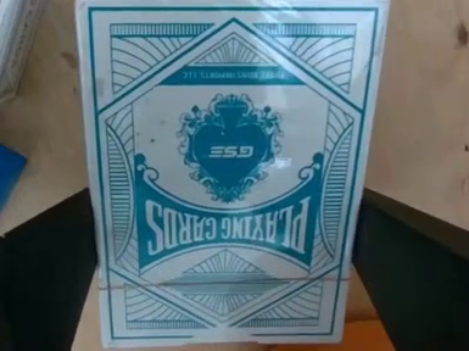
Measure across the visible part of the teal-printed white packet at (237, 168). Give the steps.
Real span ≈ 6.3 cm
Edges: (89, 168), (363, 168)
Span in the image = 363 − 89 = 274 px
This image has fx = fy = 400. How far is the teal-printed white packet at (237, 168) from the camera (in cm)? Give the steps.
Distance = focal length × real span / span in the image = 400 × 6.3 / 274 = 9.2 cm
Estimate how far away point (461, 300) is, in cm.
6.4
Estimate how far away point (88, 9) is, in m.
0.080
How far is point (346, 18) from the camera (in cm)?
8.1
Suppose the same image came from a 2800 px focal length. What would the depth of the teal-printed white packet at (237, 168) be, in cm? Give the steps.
Distance = focal length × real span / span in the image = 2800 × 6.3 / 274 = 64.4 cm
